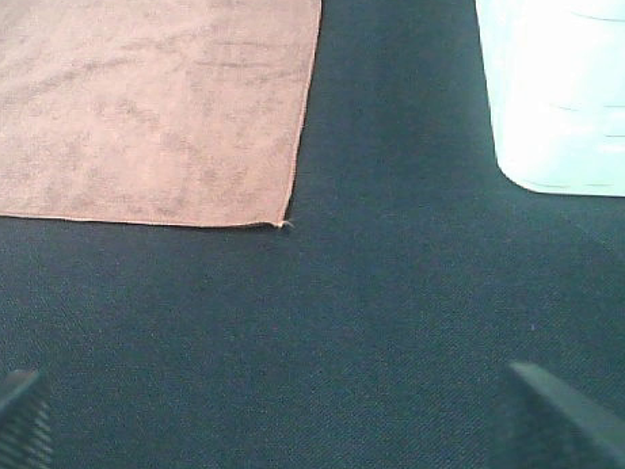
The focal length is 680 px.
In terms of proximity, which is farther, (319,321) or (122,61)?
(122,61)

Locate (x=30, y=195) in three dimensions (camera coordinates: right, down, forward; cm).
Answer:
(-20.4, -2.8, 48.1)

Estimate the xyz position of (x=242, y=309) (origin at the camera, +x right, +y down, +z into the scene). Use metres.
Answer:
(-0.044, 0.047, 0.421)

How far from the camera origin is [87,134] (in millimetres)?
521

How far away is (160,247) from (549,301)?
249 mm

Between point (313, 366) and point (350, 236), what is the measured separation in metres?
0.10

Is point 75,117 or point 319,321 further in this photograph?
point 75,117

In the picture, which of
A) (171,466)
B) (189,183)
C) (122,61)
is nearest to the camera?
(171,466)

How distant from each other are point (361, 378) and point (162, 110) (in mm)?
277

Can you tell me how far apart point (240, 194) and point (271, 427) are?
17.6cm

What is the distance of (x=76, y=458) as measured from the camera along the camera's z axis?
361mm

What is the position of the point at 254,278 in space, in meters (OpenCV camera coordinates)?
(-0.038, 0.029, 0.436)

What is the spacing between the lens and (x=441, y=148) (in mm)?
510

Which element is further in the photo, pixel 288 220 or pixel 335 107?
pixel 335 107

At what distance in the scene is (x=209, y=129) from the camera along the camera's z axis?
1.716ft

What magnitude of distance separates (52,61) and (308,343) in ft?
1.16

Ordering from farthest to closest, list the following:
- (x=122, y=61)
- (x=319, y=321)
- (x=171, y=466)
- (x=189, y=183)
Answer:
(x=122, y=61) → (x=189, y=183) → (x=319, y=321) → (x=171, y=466)

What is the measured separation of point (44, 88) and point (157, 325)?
261mm

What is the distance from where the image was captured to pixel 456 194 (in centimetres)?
48.1

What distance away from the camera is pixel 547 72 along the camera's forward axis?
0.41m

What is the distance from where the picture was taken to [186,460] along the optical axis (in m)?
0.36

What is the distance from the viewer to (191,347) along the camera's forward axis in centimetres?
40.4

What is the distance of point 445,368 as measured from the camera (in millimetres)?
397
